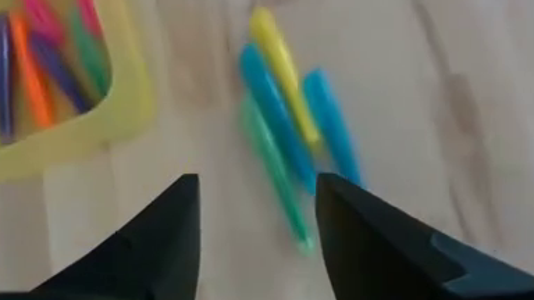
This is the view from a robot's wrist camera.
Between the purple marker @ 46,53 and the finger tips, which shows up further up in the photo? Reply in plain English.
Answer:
In the photo, the purple marker @ 46,53 appears further up.
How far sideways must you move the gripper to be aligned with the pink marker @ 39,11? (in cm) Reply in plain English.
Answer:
The side-to-side move that centers the gripper on the pink marker @ 39,11 is 13.2 cm left.
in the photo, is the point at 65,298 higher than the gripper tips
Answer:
No.
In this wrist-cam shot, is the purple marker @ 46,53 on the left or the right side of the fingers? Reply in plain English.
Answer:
Measured against the claw, the purple marker @ 46,53 lies left.
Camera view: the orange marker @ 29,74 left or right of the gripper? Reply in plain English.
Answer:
With respect to the fingers, the orange marker @ 29,74 is located on the left.
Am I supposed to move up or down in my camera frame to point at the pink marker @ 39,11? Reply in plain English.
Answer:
In the wrist camera frame, the gripper points at the pink marker @ 39,11 by going up.
